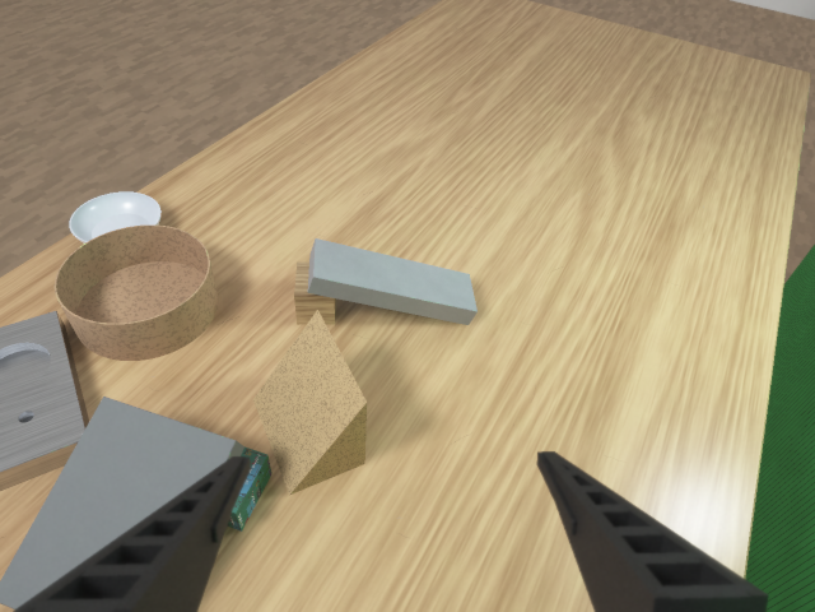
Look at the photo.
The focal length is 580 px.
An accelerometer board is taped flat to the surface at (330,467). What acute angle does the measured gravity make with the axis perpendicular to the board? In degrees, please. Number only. 90
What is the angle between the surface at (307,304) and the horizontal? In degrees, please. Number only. 90
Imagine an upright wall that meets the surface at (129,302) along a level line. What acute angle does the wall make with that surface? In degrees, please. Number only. 90
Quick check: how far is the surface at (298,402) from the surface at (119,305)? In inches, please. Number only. 8.6
